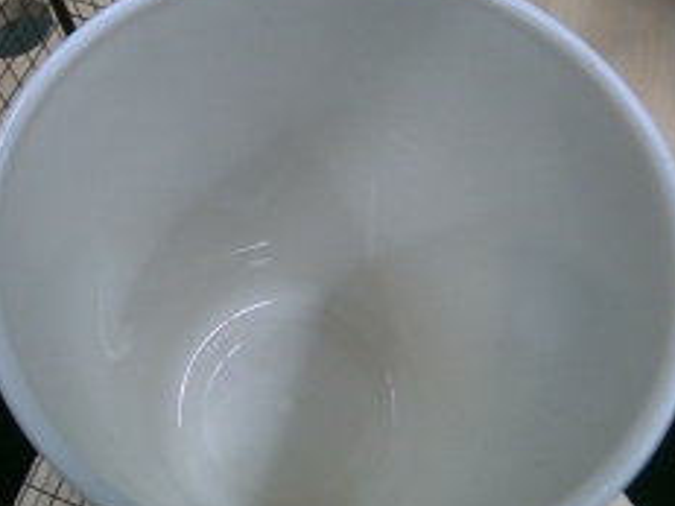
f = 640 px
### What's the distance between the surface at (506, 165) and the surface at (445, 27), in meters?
0.018 m

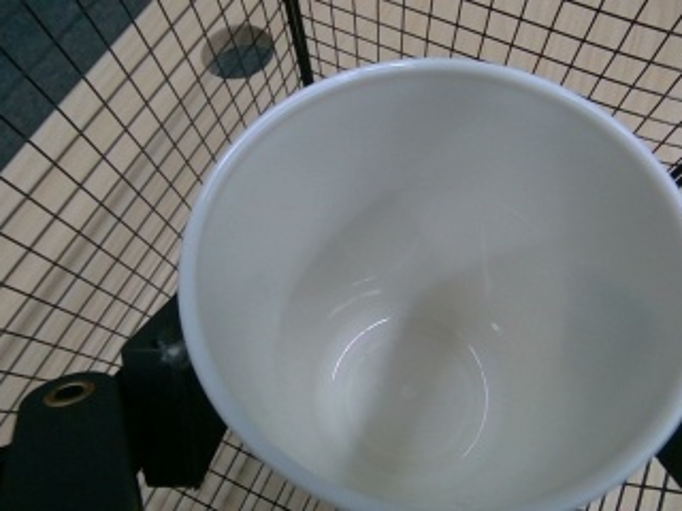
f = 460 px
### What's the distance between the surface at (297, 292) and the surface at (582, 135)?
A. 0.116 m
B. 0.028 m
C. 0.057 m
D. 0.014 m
C.

